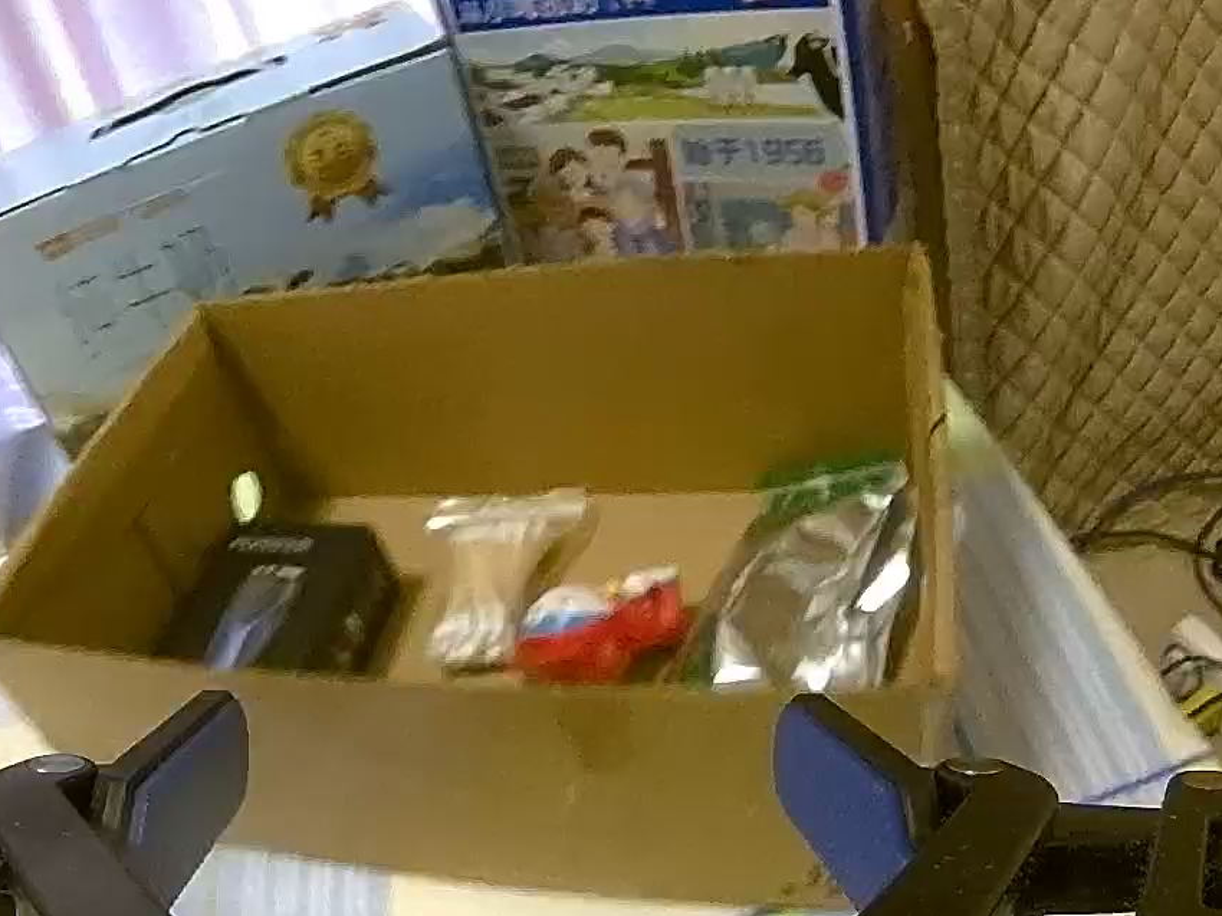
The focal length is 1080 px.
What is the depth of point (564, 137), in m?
0.58
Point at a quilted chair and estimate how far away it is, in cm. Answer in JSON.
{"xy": [1132, 177], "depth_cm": 62.0}
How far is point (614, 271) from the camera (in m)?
0.44
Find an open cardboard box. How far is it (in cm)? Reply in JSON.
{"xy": [459, 781], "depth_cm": 31.9}
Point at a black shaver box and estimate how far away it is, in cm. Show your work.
Location: (291, 596)
Edges: (189, 592), (396, 600)
Size in pixels = √((396 − 189)² + (600 − 592)²) = 207 px
Physical size ≈ 9.5 cm
Depth = focal length × physical size / size in pixels = 1080 × 9.5 / 207 = 49.6 cm
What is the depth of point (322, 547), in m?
0.48
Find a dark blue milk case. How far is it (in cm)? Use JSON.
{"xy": [644, 33], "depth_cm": 51.2}
